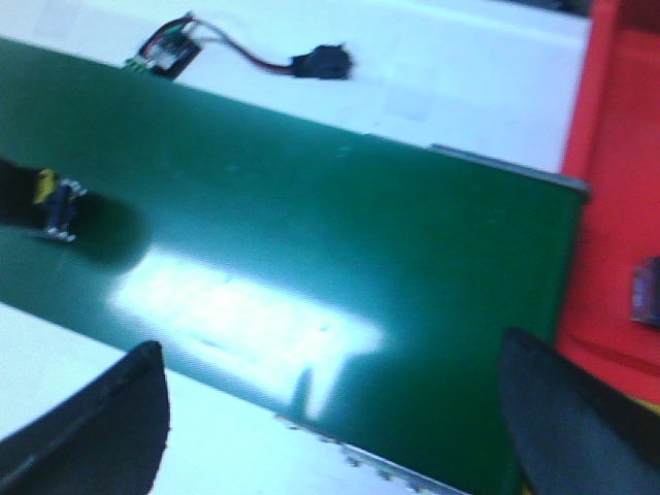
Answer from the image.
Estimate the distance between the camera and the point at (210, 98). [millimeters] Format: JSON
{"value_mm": 277}

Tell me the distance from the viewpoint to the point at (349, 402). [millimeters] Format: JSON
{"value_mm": 231}

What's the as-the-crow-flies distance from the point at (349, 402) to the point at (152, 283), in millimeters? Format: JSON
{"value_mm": 113}

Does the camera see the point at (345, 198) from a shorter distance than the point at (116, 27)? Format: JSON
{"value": true}

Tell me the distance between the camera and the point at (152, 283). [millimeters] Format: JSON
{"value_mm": 255}

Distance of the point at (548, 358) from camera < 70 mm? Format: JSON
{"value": false}

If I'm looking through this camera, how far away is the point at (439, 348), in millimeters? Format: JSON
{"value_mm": 233}

